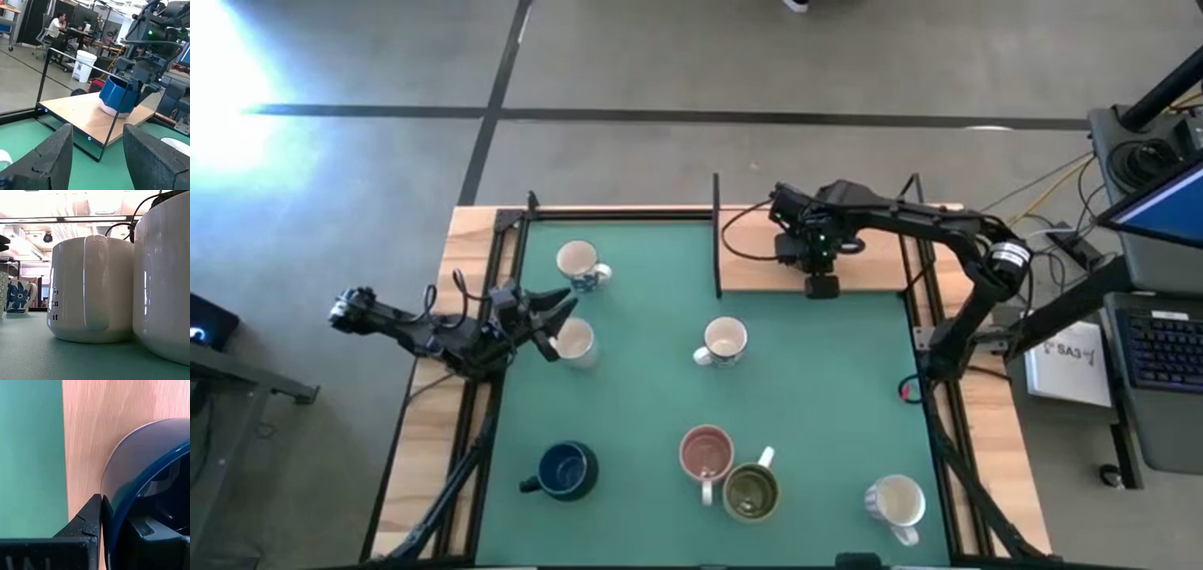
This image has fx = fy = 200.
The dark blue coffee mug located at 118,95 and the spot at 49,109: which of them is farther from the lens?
dark blue coffee mug located at 118,95
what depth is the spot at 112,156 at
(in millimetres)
450
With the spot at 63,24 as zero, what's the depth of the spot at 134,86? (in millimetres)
-3500
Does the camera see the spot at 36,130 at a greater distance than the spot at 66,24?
No.
